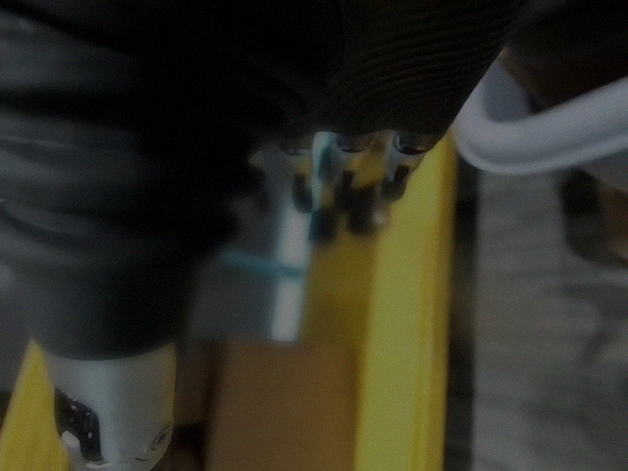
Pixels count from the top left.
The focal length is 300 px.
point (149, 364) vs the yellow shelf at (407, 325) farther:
The yellow shelf at (407, 325).
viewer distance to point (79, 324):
51 millimeters.
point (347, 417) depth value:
616 millimeters.
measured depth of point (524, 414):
533 millimeters.
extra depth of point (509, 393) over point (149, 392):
493 millimeters.
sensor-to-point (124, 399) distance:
60 millimeters.
